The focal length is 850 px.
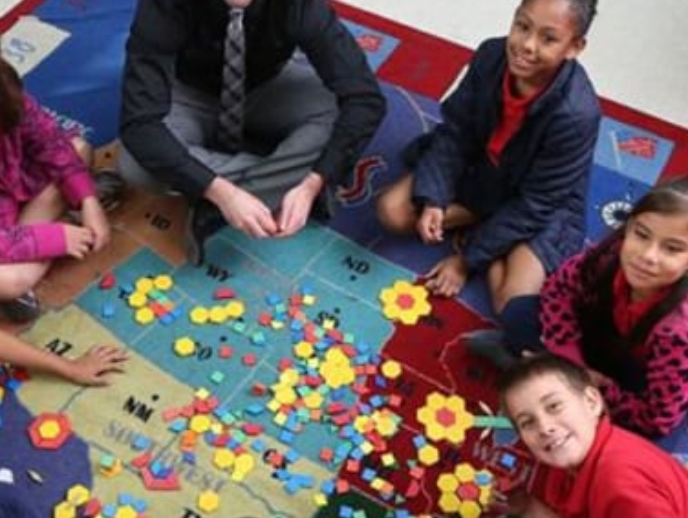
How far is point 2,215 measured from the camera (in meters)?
2.00

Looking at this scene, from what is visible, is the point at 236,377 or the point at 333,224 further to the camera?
the point at 333,224

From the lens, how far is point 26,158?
2.09 metres

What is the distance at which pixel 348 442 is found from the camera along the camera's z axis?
1.86 meters

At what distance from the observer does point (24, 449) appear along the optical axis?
1.77 metres

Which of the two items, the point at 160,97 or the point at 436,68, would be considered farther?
the point at 436,68

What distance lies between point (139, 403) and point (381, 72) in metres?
1.35

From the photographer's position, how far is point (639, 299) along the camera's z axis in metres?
1.74

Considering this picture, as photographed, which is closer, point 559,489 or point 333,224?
point 559,489

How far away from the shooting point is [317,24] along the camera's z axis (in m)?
2.12

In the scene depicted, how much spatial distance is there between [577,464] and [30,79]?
196 cm

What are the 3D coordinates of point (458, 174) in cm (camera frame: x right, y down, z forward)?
(28, -21, 219)

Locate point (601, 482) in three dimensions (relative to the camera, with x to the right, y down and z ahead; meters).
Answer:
(0.42, 0.37, 1.40)

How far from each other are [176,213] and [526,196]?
0.90 m

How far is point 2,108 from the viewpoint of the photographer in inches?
75.0

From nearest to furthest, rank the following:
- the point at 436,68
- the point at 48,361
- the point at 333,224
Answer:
the point at 48,361
the point at 333,224
the point at 436,68

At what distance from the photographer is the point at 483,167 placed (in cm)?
217

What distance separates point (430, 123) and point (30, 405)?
1398mm

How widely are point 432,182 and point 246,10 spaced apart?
0.61m

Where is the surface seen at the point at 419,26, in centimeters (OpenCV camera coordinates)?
(24, -76, 289)

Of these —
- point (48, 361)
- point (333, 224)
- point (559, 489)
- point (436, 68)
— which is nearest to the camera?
point (559, 489)

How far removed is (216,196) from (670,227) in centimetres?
98

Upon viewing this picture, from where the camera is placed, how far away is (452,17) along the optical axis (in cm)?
294
